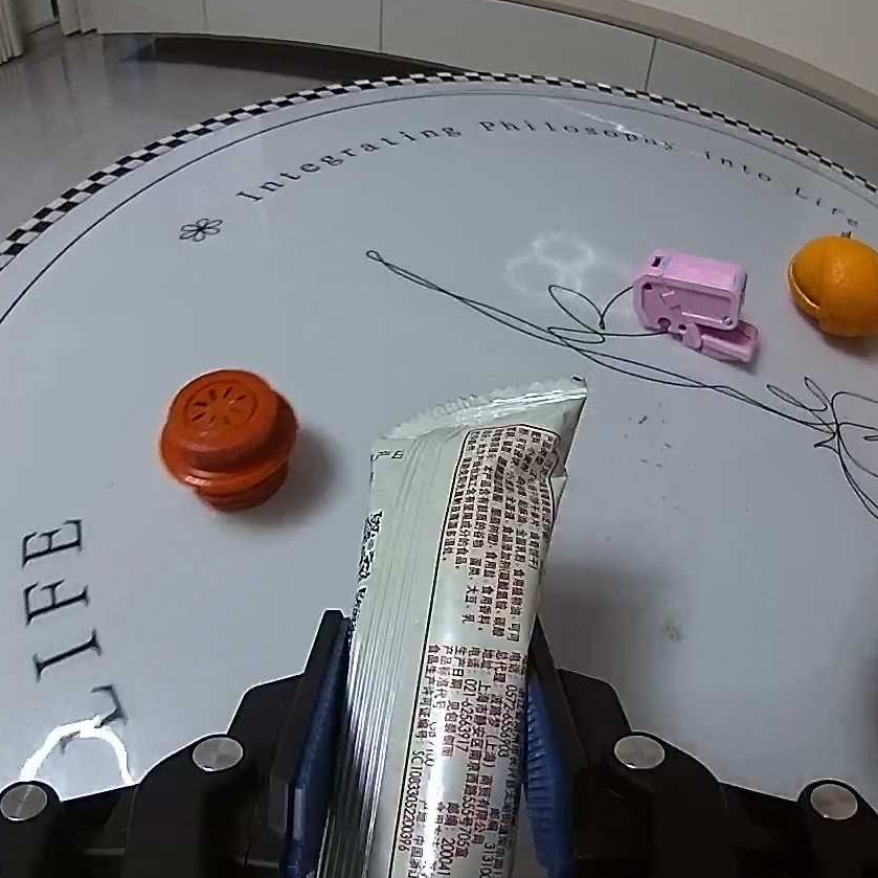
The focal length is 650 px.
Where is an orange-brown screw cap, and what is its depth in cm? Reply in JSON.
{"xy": [227, 437], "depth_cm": 18.1}
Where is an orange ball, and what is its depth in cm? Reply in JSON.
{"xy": [843, 282], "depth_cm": 25.0}
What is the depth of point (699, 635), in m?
0.184
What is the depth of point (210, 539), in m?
0.197
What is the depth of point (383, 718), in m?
0.095
